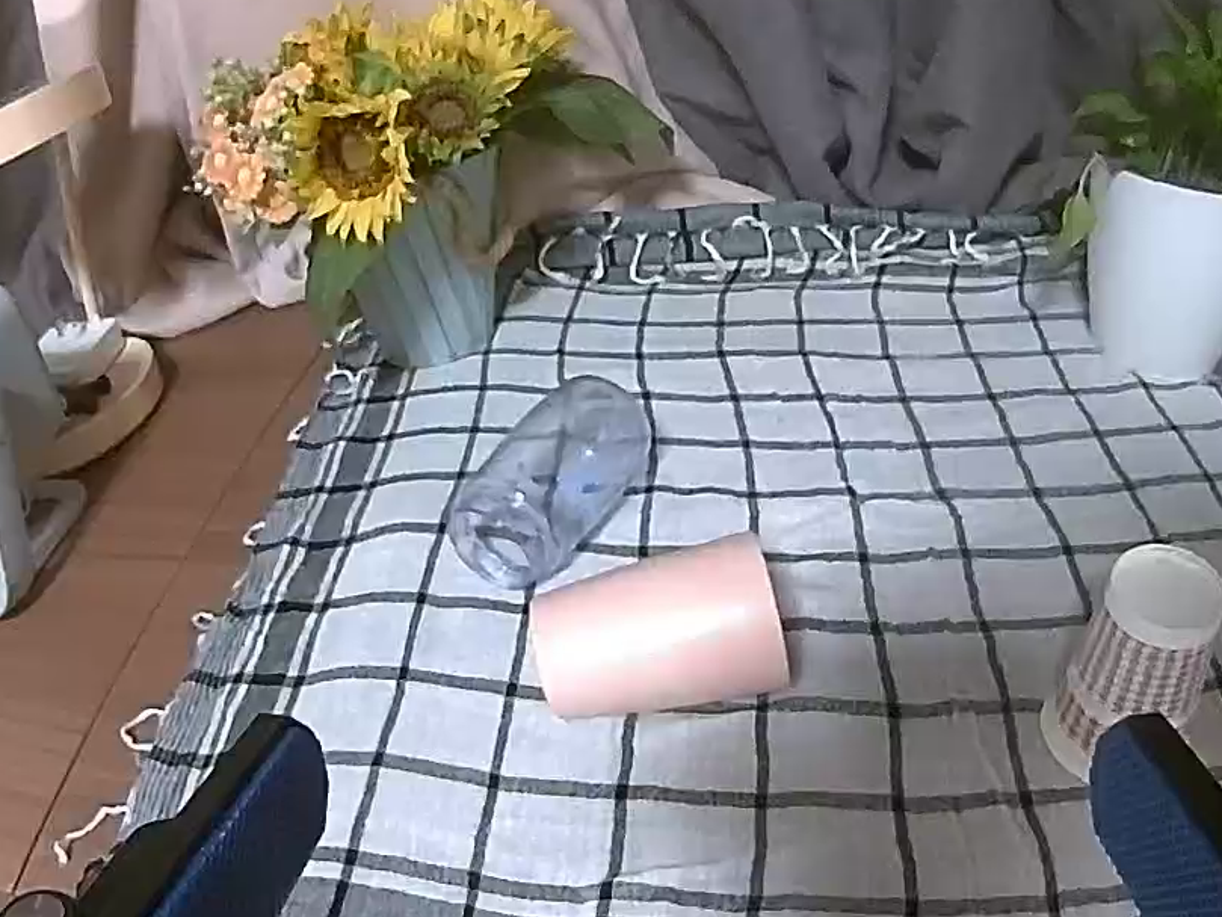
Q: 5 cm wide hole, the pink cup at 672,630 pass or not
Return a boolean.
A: False
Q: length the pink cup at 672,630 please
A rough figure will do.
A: 11 cm
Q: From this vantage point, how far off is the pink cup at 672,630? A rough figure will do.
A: 39 cm
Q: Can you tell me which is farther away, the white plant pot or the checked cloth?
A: The white plant pot
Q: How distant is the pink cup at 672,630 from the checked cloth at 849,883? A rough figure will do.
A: 13 cm
